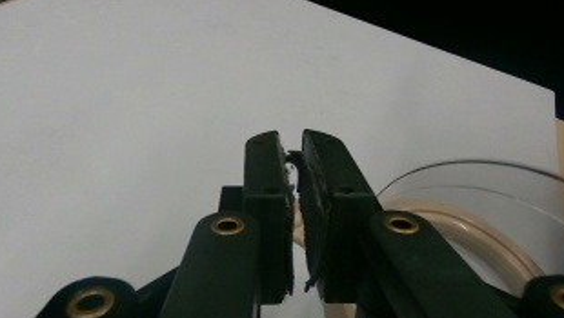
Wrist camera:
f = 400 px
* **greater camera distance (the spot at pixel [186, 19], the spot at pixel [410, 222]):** the spot at pixel [186, 19]
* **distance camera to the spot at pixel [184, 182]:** 0.26 m
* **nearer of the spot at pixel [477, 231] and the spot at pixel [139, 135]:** the spot at pixel [477, 231]
